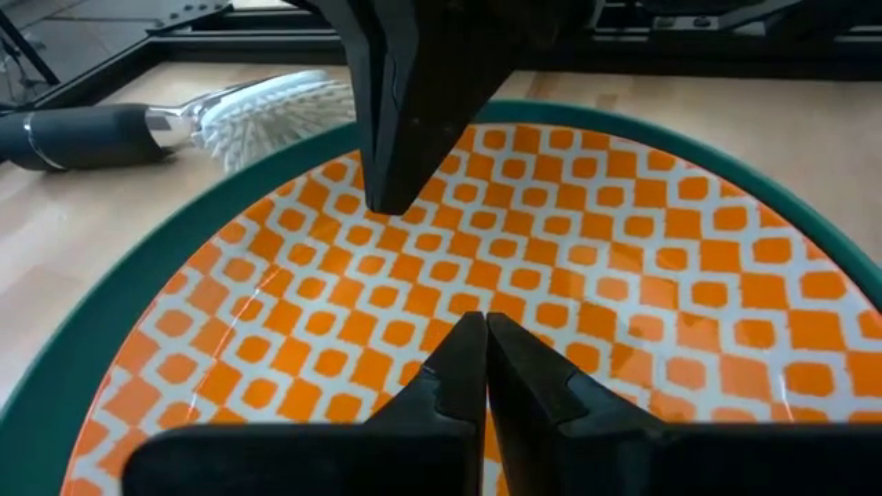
What side-to-side motion aligns the claw with the glossy orange-checked round plate @ (622, 276)? Roughly is fine. Write numbers in words. Right five centimetres.
how far is the glossy orange-checked round plate @ (622, 276) in front of gripper along the direction its pointing
Roughly is fine. Write numbers in words. Five centimetres.
